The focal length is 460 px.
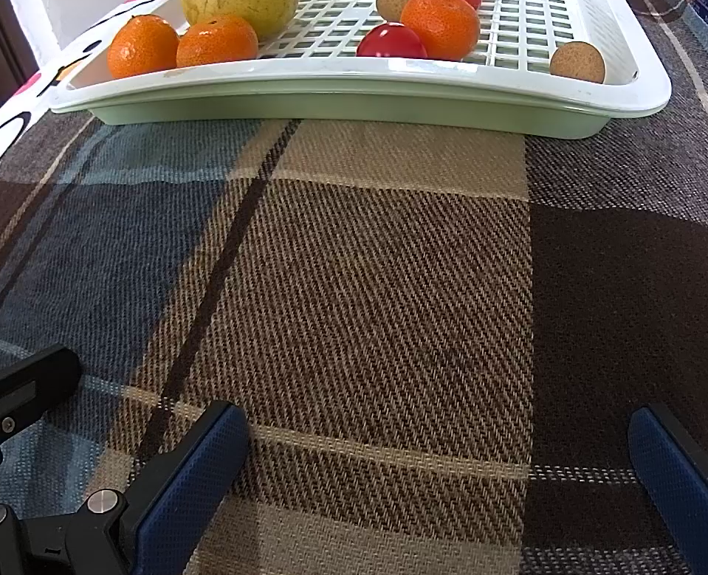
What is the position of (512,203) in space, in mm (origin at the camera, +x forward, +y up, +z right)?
(149, 29, 55)

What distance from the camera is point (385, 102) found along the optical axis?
0.172m

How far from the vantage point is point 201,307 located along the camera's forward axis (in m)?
0.143

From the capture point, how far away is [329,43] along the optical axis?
0.221m

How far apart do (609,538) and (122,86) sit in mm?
250

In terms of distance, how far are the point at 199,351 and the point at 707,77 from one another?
0.955ft

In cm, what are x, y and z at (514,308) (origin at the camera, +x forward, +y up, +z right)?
(12.6, -0.6, 4.6)

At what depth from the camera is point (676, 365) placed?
0.345ft

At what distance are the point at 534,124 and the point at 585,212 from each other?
0.144 ft

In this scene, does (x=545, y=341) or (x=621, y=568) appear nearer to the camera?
(x=621, y=568)

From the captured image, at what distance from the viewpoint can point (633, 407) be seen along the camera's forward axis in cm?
10.2

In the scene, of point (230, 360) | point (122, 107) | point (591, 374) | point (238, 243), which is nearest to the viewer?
point (591, 374)

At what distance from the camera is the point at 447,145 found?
172 mm

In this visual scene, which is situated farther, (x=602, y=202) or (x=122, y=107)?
(x=122, y=107)

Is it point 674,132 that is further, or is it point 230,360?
point 674,132

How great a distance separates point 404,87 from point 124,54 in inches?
6.66

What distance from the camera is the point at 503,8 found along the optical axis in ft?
0.755

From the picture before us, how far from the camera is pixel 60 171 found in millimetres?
215

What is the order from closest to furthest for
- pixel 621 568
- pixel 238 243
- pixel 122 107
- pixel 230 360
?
pixel 621 568 → pixel 230 360 → pixel 238 243 → pixel 122 107

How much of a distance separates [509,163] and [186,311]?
0.128m

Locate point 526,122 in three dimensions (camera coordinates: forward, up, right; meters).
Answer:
(0.161, 0.066, 0.066)

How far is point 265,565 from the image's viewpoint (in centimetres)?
9.6
